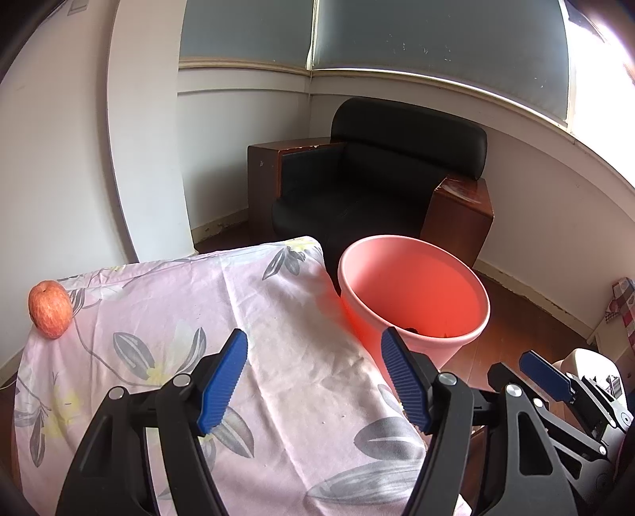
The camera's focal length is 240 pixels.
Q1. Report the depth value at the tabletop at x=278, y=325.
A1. 28.1 cm

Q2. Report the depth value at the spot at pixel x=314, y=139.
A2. 111.6 cm

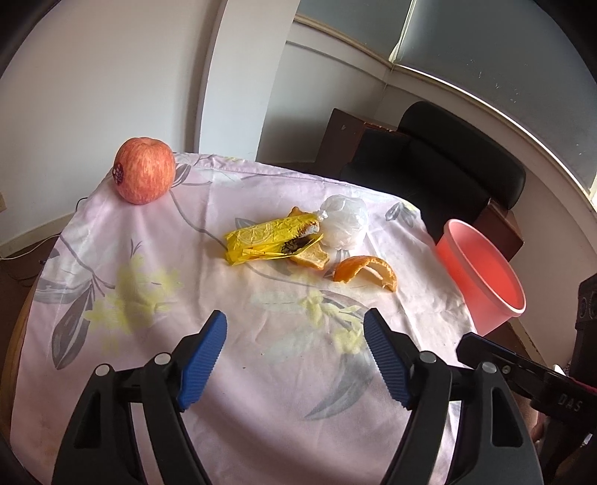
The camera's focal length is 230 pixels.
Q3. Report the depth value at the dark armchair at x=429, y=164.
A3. 99.8 cm

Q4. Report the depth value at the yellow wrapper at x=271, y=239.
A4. 20.7 cm

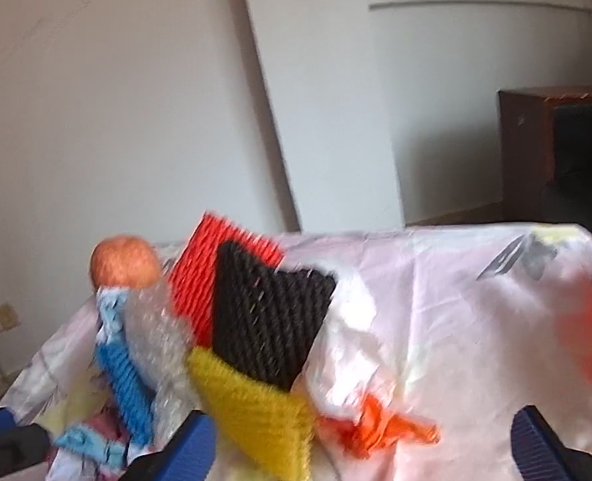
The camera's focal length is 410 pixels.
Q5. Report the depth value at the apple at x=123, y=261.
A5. 38.8 cm

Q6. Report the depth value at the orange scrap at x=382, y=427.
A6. 17.2 cm

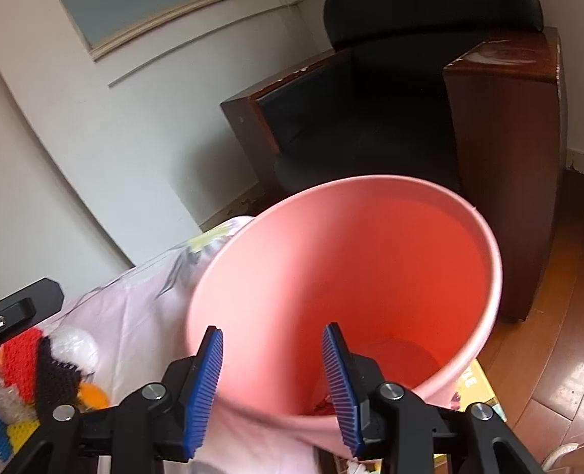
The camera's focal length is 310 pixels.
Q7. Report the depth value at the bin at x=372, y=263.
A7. 31.8 cm

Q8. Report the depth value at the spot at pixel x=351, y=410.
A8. 7.2 cm

